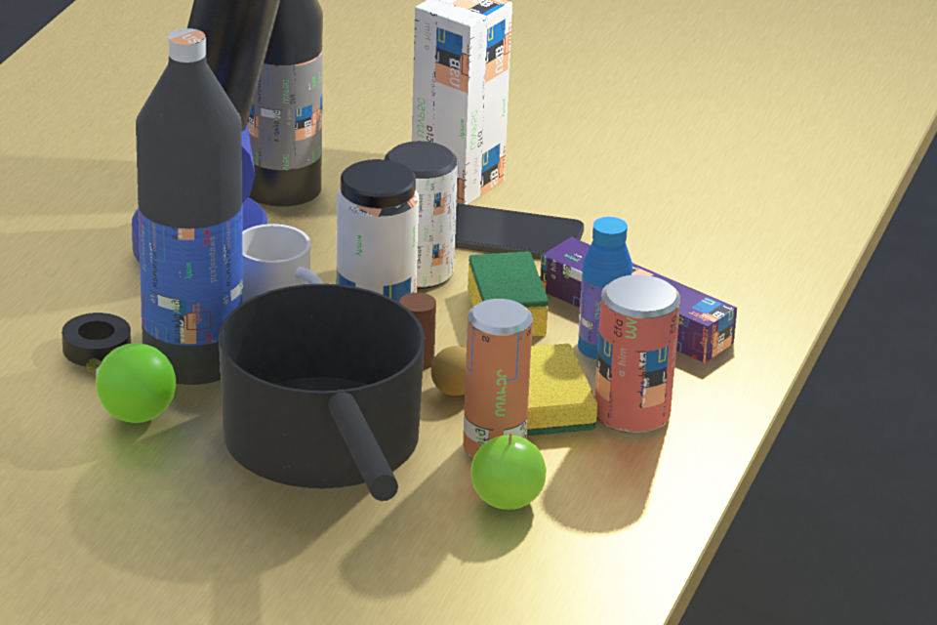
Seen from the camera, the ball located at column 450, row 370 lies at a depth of 8.2 feet.
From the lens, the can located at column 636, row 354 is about 8.0 feet away.
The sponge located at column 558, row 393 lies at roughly 8.2 feet from the camera.
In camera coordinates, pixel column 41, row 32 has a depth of 10.2 feet.
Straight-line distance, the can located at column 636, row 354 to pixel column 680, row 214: 1.3 feet.
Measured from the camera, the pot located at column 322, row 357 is 8.3 feet away.
